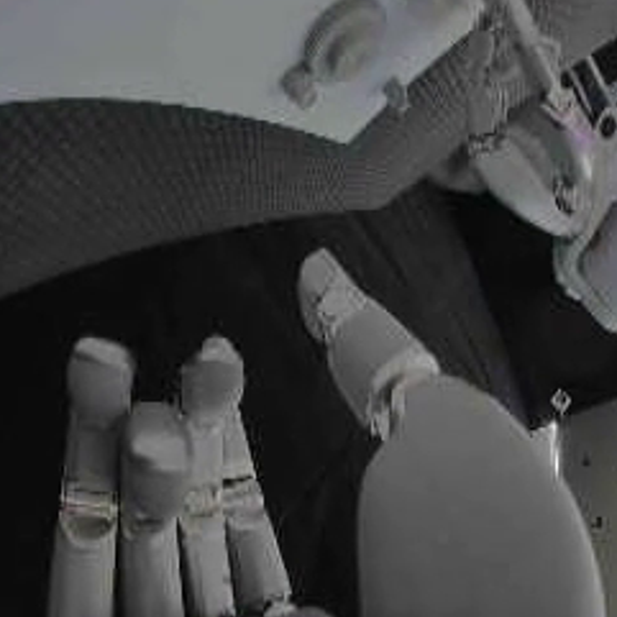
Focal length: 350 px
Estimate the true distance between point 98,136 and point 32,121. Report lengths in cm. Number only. 4.2
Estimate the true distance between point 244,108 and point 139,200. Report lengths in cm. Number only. 9.3
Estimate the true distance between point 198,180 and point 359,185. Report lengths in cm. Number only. 37.1
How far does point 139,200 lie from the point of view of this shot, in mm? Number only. 241
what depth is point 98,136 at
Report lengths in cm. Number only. 16.6
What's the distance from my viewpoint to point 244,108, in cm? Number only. 23.4
